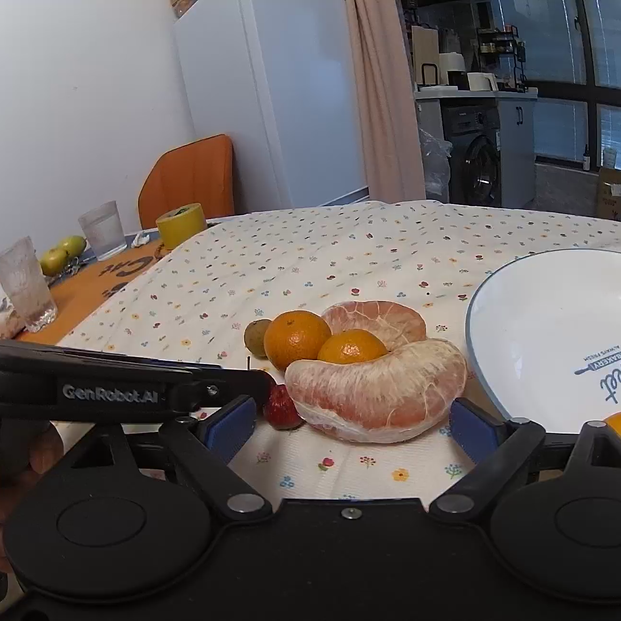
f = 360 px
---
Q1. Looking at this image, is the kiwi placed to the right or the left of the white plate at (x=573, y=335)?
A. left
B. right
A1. A

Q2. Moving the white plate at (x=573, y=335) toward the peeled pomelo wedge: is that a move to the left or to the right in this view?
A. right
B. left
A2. B

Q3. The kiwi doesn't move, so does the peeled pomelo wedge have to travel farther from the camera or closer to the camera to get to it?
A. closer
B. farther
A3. B

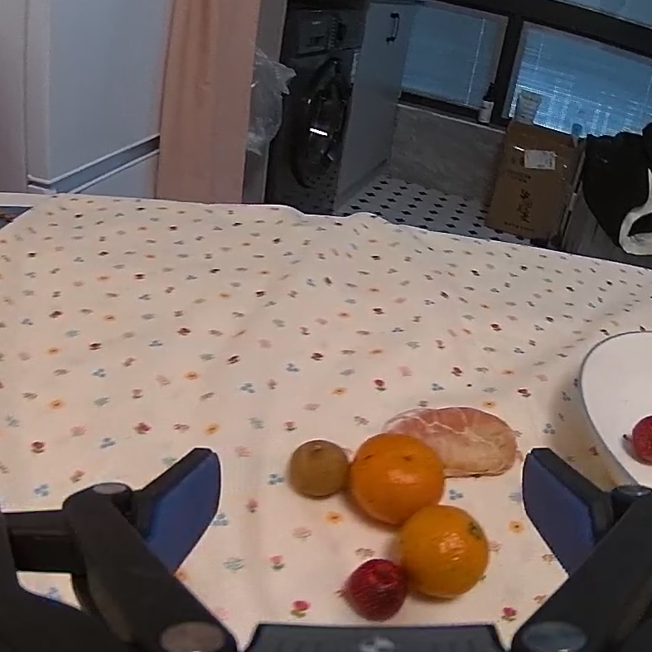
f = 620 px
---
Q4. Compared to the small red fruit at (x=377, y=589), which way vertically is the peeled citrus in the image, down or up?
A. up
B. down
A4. A

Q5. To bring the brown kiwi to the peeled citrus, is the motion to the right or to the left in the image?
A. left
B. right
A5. B

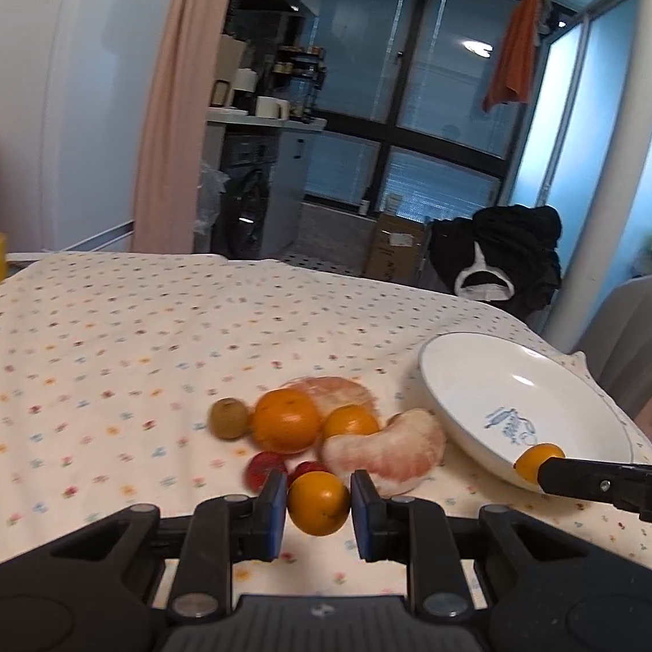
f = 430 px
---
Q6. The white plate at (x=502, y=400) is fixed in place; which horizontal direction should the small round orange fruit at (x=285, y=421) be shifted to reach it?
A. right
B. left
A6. A

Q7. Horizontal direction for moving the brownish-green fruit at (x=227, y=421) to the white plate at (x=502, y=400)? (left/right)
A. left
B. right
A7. B

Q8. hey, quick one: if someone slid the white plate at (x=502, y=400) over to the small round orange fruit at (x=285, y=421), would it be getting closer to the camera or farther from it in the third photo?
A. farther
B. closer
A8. B

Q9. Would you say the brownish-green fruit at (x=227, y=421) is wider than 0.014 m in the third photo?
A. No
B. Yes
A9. B

